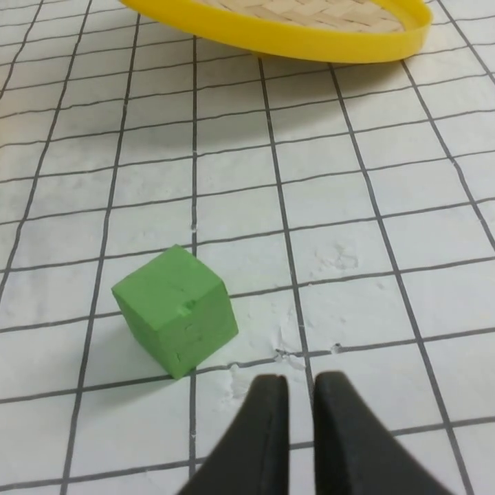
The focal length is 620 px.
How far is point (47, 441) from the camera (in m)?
0.252
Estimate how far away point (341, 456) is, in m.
0.090
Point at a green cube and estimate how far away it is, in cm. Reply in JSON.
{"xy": [174, 310], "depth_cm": 24.6}
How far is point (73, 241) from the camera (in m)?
0.340
